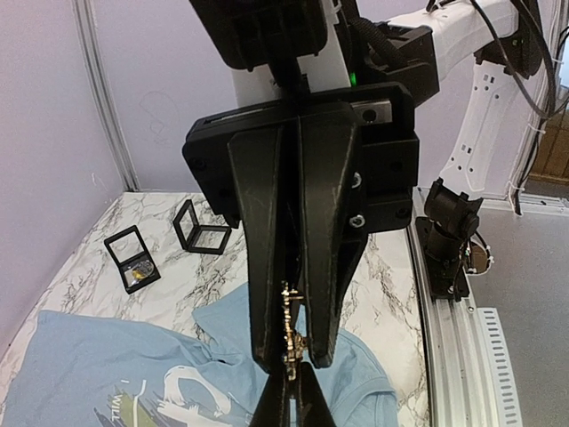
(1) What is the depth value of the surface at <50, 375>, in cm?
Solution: 32.7 cm
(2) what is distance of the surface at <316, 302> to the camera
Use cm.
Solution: 7.6 cm
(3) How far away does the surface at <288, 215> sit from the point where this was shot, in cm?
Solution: 9.5 cm
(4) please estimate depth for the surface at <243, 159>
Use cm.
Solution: 9.9 cm
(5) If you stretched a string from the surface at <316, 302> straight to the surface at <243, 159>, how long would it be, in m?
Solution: 0.052 m
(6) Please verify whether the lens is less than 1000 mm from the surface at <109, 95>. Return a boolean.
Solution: True
